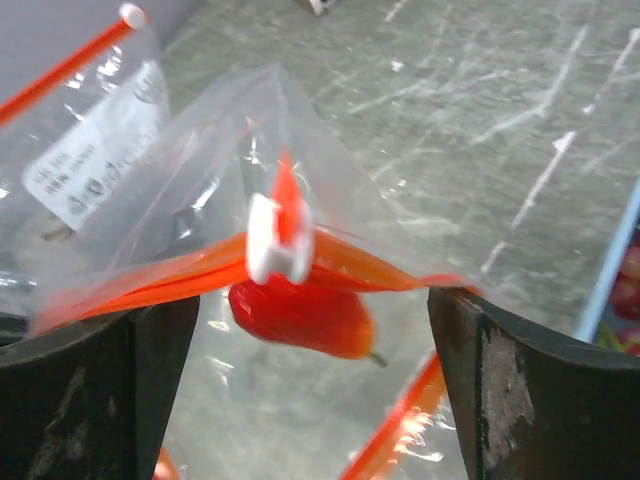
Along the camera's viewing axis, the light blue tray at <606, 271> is 21.3 centimeters out.
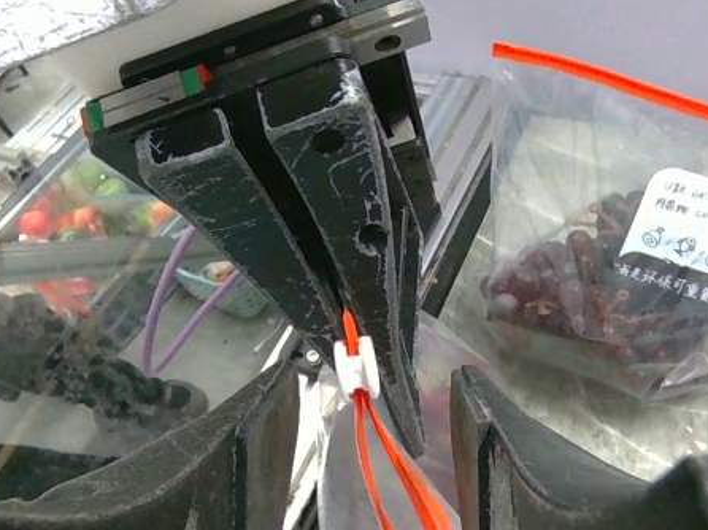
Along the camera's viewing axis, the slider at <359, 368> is 15.6 centimeters out.
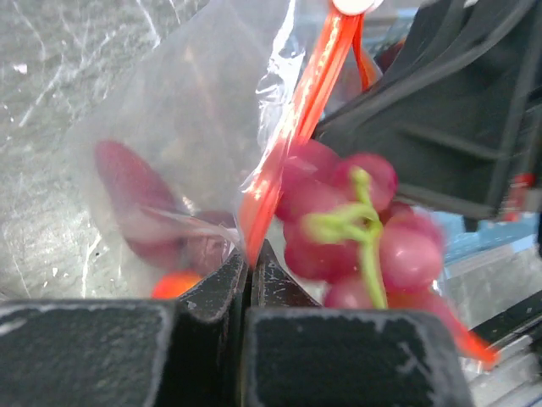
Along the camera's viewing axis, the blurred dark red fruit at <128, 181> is 33.0 centimeters out.
